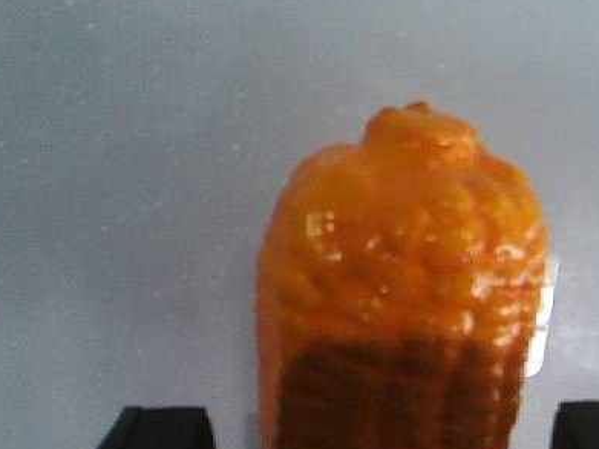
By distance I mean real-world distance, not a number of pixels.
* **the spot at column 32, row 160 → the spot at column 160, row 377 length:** 5.0 centimeters
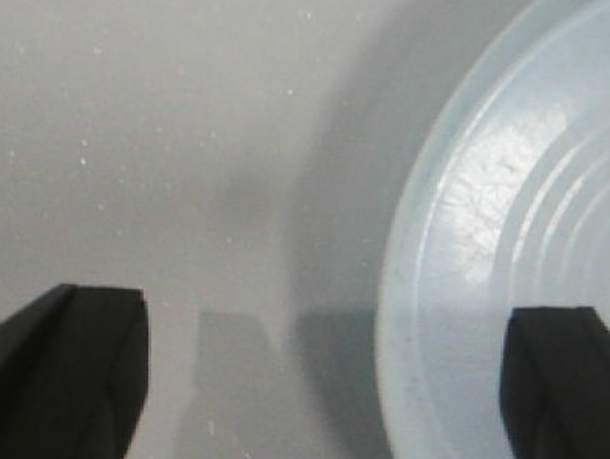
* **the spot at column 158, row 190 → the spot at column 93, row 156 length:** 1.6 centimeters
